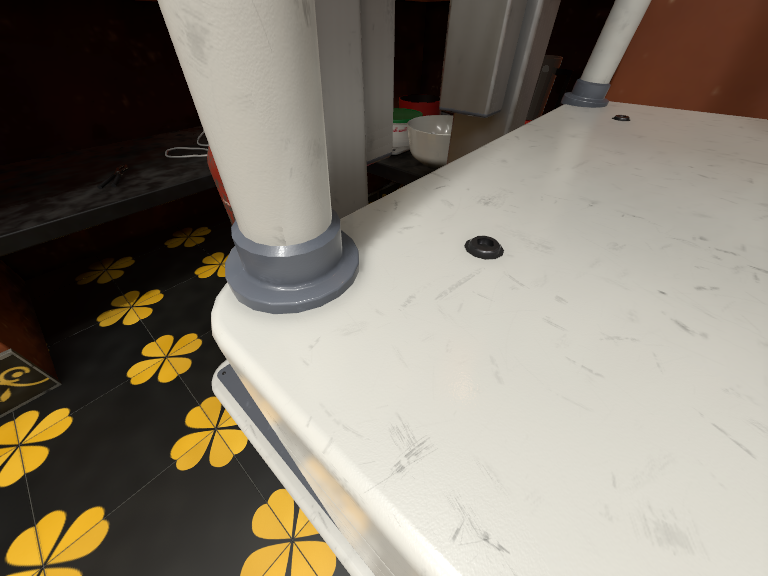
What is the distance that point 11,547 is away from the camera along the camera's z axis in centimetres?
51.6

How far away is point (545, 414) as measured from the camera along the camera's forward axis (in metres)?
0.07

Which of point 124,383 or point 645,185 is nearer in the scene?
point 645,185

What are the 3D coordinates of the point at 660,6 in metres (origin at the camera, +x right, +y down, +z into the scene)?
(0.339, -0.345, 0.352)

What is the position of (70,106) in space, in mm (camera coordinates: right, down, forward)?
(-1038, -601, 949)

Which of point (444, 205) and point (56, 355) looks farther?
point (56, 355)

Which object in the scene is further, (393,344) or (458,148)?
(458,148)

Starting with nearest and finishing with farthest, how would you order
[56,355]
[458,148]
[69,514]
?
[458,148], [69,514], [56,355]

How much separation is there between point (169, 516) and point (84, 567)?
0.13 m

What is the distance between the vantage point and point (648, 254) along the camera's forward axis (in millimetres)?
126

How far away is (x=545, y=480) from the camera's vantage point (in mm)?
64

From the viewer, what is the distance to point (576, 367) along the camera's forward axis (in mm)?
85

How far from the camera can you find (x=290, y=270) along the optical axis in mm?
95

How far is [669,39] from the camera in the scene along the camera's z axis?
1.182 ft

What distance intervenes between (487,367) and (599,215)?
0.12m

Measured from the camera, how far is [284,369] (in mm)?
84

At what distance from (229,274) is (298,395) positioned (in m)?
0.06

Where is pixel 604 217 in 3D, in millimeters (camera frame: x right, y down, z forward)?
(115, -37, 150)

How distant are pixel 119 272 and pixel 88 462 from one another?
73.6 cm

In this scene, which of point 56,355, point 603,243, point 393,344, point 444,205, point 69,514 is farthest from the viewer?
point 56,355

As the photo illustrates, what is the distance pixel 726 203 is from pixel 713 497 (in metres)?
0.18

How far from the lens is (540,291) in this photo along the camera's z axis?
10.9 centimetres

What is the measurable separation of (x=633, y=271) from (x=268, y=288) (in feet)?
0.47
